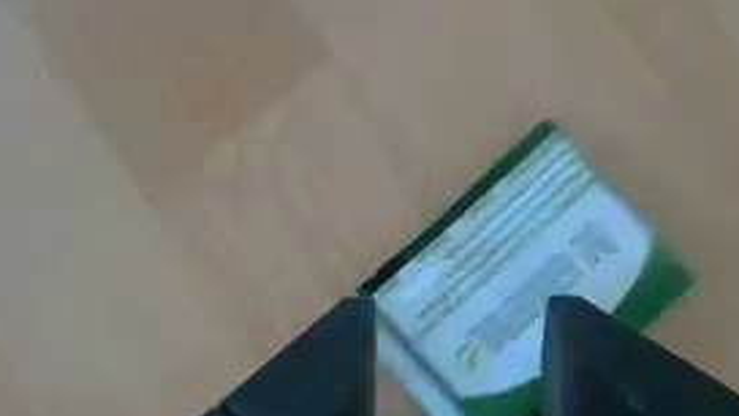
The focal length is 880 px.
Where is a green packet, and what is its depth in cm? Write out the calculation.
Pixel: (536, 240)
Endpoints: (408, 389), (622, 199)
Span in the image = √((622 - 408)² + (389 - 199)²) = 286 px
Real span ≈ 5.2 cm
Distance from the camera = focal length × real span / span in the image = 880 × 5.2 / 286 = 16.0 cm
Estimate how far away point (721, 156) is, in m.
0.158
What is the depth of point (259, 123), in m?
0.174
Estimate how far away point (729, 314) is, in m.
0.155
